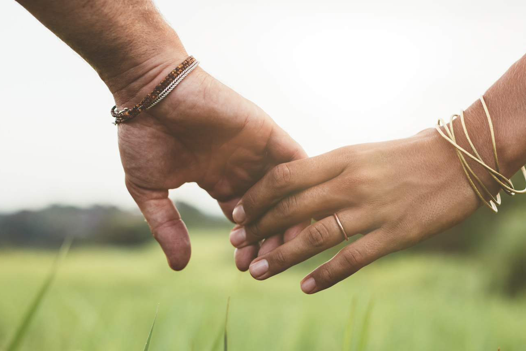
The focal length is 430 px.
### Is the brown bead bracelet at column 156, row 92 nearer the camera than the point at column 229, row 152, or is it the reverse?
The brown bead bracelet at column 156, row 92

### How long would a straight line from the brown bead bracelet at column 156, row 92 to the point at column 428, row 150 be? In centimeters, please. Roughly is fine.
17 cm

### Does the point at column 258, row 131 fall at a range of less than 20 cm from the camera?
No

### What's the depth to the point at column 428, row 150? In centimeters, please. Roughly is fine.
26 cm

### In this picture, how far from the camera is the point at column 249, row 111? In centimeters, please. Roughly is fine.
31 cm

